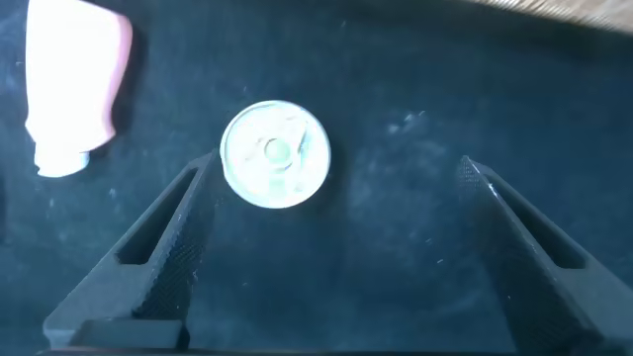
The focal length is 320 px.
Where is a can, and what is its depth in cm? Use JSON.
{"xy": [275, 153], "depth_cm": 19.5}
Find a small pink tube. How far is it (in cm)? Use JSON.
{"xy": [77, 34], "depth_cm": 19.2}
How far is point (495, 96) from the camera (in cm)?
21.3
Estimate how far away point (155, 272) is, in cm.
7.7
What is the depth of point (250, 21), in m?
0.21
